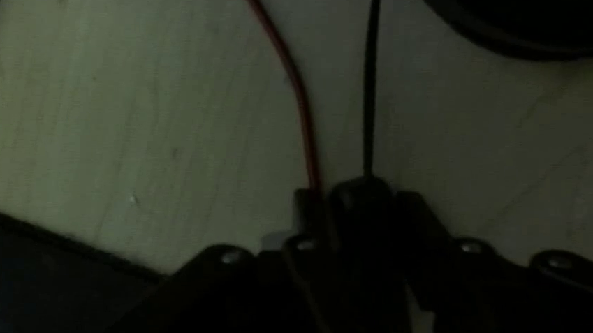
[request] Find the real distance, not the image one, between the point at (28, 65) and the switch @ (362, 193).
[A] 4.5 inches
[B] 3.1 inches
[C] 2.1 inches
[reply] A
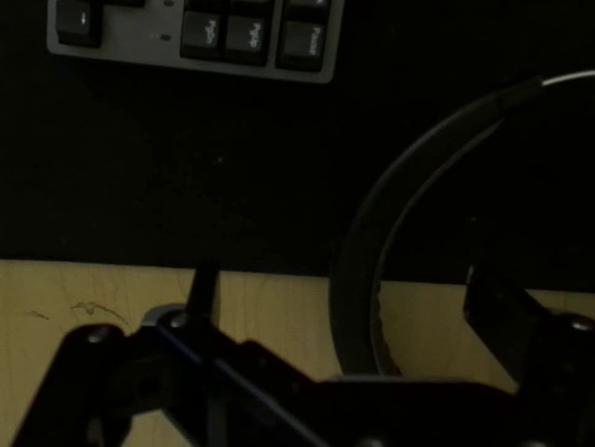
[request] Find the real distance, not the image one, between the point at (192, 272) and the headband @ (361, 273).
[A] 0.5 inches
[B] 3.8 inches
[C] 1.0 inches
[D] 1.9 inches
[reply] B
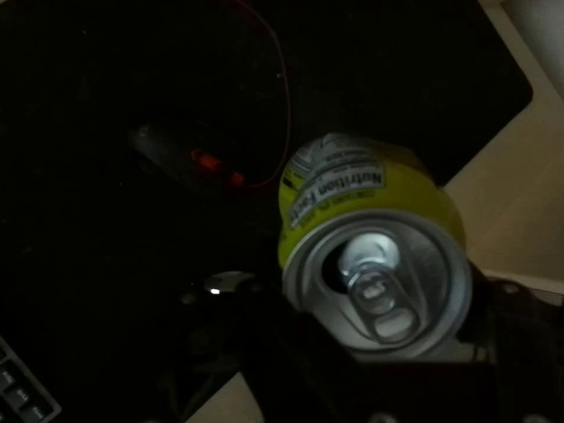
[request] Find the real distance, not the image one, between the mouse @ (178, 153) and the point at (352, 286).
[A] 7.4 inches
[B] 11.2 inches
[reply] B
